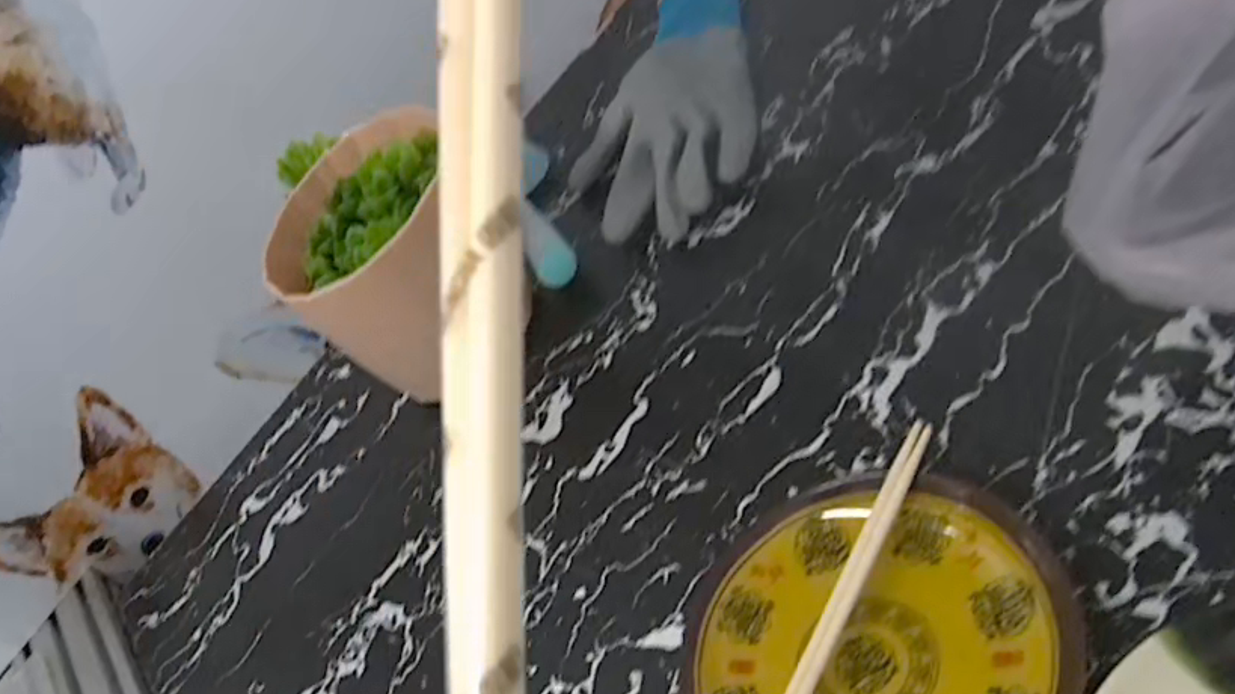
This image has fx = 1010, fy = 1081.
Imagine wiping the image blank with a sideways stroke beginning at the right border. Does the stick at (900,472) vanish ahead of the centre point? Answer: yes
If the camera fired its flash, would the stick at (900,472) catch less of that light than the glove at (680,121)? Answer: no
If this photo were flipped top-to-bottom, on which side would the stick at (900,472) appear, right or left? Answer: right
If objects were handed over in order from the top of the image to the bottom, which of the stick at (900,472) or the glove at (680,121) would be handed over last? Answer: the stick
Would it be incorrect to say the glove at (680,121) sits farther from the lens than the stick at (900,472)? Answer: no
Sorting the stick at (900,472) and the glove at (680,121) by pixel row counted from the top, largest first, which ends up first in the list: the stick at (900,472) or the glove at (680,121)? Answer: the stick
